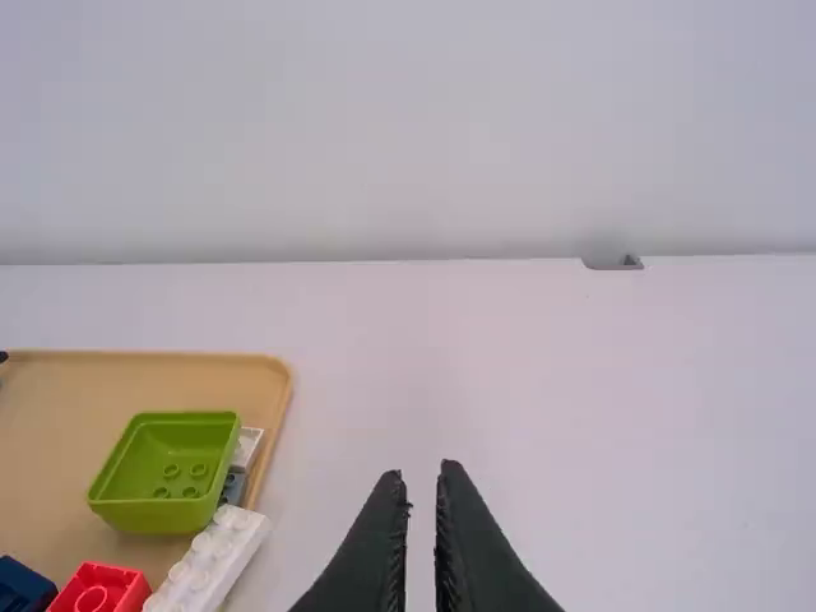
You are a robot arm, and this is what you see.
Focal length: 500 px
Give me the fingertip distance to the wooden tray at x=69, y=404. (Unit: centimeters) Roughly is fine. Around 38 cm
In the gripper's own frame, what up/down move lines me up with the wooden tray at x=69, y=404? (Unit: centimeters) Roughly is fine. Down by 15 cm
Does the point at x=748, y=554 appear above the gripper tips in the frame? No
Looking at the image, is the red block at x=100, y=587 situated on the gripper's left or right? Left
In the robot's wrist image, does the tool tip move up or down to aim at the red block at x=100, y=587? Down
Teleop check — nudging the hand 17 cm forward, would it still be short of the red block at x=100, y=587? No
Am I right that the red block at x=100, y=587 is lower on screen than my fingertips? Yes
